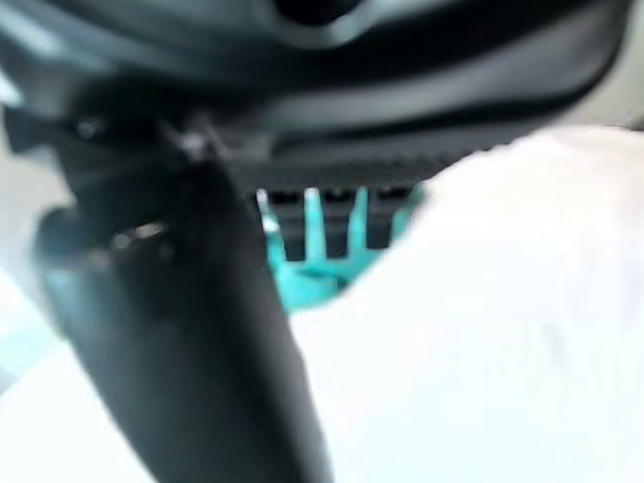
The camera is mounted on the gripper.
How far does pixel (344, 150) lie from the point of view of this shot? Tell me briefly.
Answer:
Pixel (344, 150) has a depth from the camera of 6.6 centimeters.
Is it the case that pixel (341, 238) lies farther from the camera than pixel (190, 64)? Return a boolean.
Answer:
True
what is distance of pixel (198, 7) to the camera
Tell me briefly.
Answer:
Pixel (198, 7) is at a depth of 4.7 centimeters.
